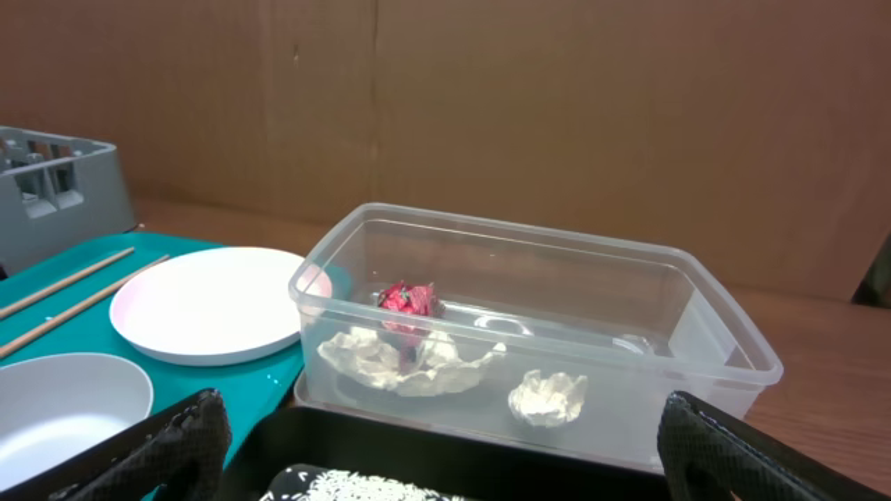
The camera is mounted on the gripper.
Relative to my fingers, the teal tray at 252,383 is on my left.
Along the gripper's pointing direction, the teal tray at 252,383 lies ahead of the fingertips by 20.3 centimetres.
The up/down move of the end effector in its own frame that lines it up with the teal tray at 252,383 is 17.1 centimetres down.
